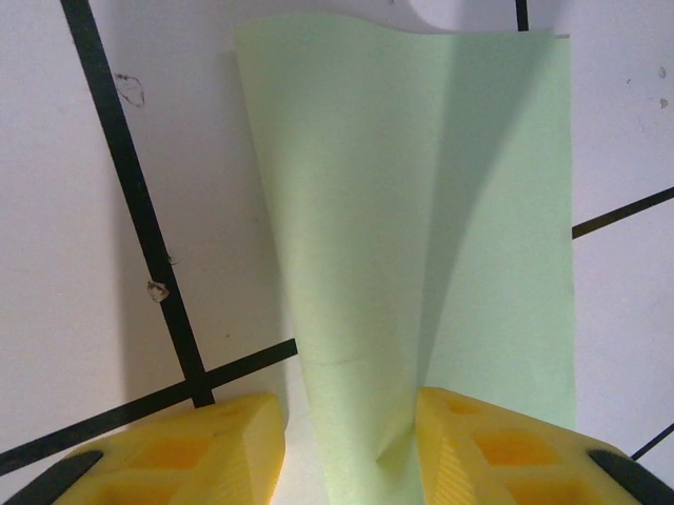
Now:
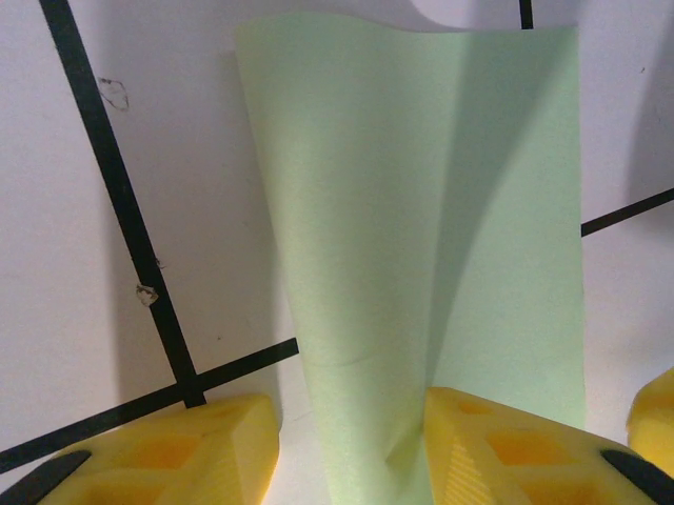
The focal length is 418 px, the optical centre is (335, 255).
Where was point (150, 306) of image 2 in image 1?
[160, 303]
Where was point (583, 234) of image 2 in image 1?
[574, 236]
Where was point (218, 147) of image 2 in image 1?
[230, 146]
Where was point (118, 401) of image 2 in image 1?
[125, 399]
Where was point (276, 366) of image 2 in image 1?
[283, 364]
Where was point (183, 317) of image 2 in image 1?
[193, 314]
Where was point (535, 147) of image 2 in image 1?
[530, 153]
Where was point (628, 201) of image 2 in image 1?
[616, 204]
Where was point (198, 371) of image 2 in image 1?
[207, 369]
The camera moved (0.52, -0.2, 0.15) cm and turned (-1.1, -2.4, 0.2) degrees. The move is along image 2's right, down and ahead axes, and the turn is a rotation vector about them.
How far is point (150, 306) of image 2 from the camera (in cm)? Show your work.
Same point in image 1: (160, 303)
Lens distortion: small
Corrected for the turn = (160, 303) rotated by (1.1, 2.4, -0.2) degrees = (181, 295)
Disparity in x = 181 - 150 = 31 px
Pixels from centre = 181 - 335 = -154 px
Depth = (focal length * move right - pixels from centre * move ahead) / disparity = (418 * 0.52 - (-154) * 0.15) / 31 = (217.36 - (-23.1)) / 31 = 240.46 / 31 = 7.8 cm
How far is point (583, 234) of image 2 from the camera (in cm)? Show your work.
Same point in image 1: (574, 236)
Lens distortion: small
Corrected for the turn = (574, 236) rotated by (1.1, 2.4, -0.2) degrees = (598, 226)
Disparity in x = 598 - 583 = 15 px
Pixels from centre = 598 - 335 = 263 px
Depth = (focal length * move right - pixels from centre * move ahead) / disparity = (418 * 0.52 - 263 * 0.15) / 15 = (217.36 - 39.45) / 15 = 177.91 / 15 = 11.9 cm
